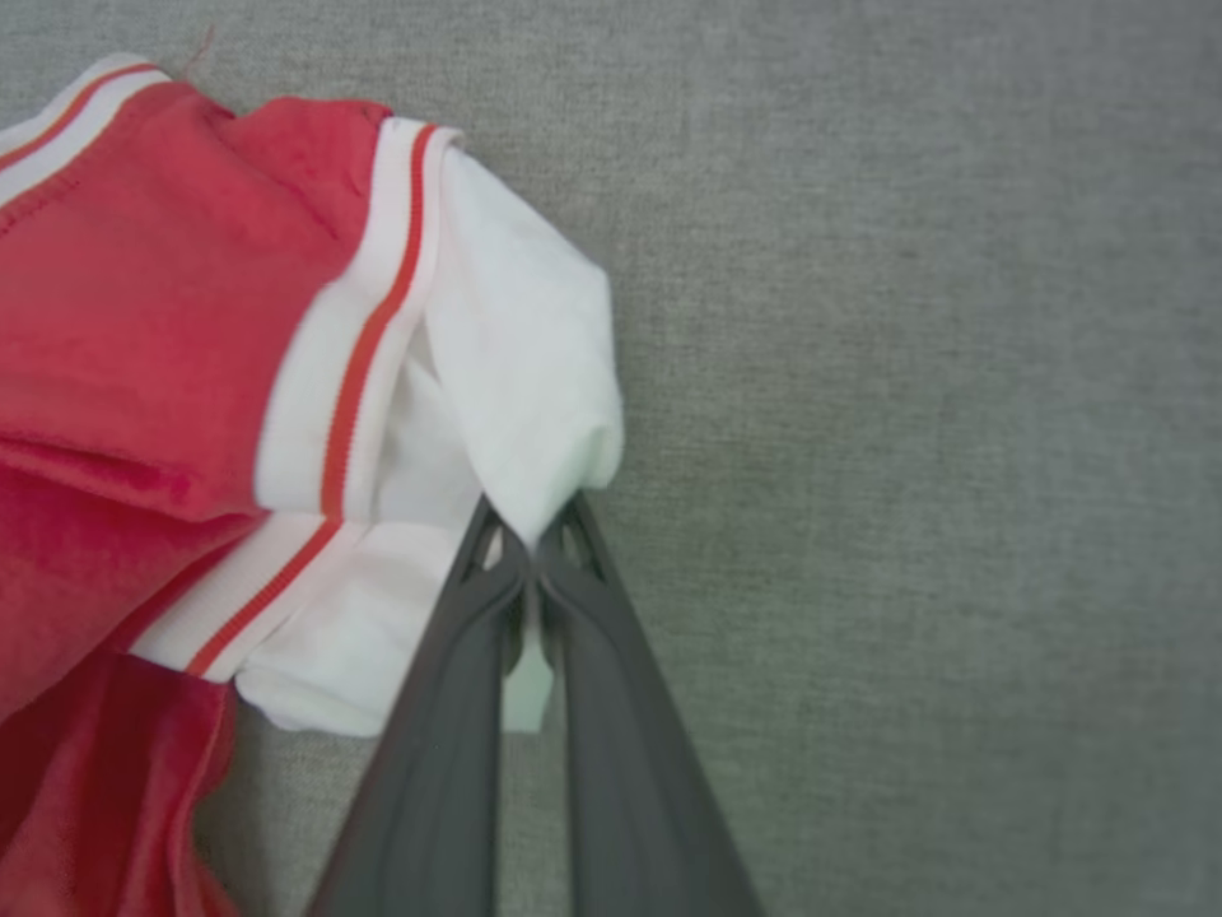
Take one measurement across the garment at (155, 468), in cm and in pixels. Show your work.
Real size ~ 17.7 cm
Endpoints: (132, 58), (178, 856)
Size in the image = sqrt((178 - 132)**2 + (856 - 58)**2) = 799 px
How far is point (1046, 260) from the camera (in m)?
0.12
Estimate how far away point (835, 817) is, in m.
0.12
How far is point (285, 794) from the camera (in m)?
0.13
